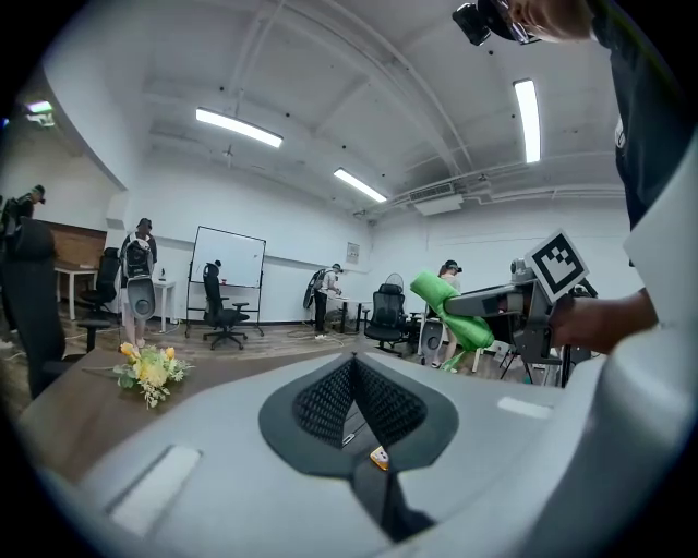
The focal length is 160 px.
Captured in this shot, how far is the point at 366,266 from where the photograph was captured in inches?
186.01

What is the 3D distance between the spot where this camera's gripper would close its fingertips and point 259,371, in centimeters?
53.0

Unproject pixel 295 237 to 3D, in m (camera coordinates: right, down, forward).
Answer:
(-1.190, -0.796, 3.372)

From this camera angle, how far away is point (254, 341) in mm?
2225

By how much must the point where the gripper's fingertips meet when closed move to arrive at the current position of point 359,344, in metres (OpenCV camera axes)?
(0.039, 0.334, 0.746)

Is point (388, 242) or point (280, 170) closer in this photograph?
point (280, 170)

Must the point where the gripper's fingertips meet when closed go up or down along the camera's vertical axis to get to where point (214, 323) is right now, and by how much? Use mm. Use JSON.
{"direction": "down", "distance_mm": 574}

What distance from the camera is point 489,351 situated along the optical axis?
2.246 meters

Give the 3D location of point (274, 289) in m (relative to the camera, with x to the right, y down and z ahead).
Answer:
(-1.553, 0.308, 3.162)

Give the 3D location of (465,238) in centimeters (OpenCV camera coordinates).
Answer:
(230.7, -73.0, 290.1)

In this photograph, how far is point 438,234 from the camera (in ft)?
10.898

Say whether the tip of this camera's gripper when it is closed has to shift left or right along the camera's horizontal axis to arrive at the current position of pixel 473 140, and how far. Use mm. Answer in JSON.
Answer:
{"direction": "right", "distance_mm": 1906}

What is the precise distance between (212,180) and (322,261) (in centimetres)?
280.9

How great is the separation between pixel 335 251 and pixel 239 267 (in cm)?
220.3

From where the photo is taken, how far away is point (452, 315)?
8.55 inches

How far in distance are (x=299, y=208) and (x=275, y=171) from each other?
36.32 inches

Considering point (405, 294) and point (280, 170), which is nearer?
point (280, 170)

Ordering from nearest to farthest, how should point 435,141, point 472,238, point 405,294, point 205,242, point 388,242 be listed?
point 435,141, point 205,242, point 472,238, point 405,294, point 388,242

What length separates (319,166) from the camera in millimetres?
2794

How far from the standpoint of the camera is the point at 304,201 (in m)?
3.465

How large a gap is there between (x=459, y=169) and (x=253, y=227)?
385.4 centimetres

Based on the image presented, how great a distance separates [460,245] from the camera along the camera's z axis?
9.684ft

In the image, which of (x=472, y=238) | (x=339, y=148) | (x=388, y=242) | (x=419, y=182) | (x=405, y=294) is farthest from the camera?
(x=388, y=242)

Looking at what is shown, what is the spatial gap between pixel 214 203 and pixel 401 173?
359.0 centimetres

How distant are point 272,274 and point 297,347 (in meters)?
1.565

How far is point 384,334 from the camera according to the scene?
220.0cm
